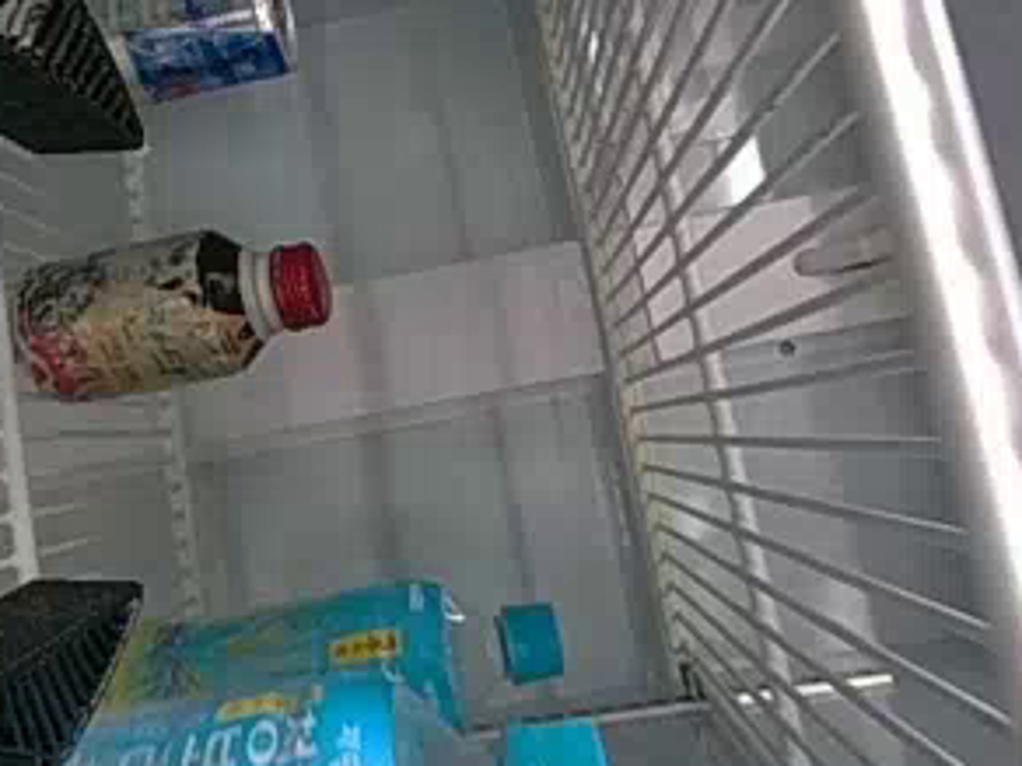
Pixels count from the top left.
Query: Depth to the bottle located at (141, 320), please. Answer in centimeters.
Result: about 31.6 centimeters
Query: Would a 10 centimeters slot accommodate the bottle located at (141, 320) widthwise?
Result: yes
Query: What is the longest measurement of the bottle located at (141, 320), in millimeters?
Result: about 133 millimeters
